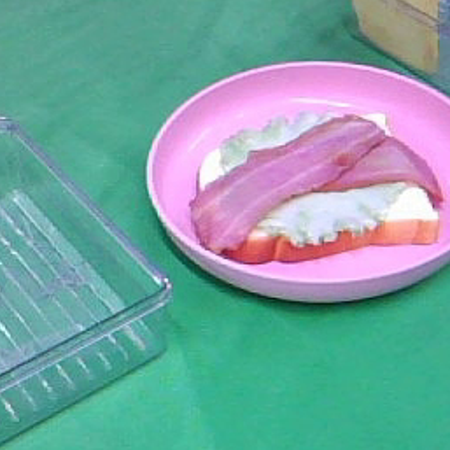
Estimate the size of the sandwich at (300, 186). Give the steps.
True size ≈ 14.4 cm
Opposite edges: (191, 201), (429, 170)
Size in pixels = √((429 − 191)² + (201 − 170)²) = 240 px
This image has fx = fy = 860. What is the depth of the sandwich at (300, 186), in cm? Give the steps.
Distance from the camera = focal length × true size ÷ size in pixels = 860 × 14.4 ÷ 240 = 51.6 cm
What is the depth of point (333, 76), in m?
0.589
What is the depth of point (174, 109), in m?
0.619
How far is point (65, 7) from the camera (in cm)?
71.7
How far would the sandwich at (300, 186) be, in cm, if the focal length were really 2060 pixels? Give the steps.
Distance from the camera = focal length × true size ÷ size in pixels = 2060 × 14.4 ÷ 240 = 123.6 cm
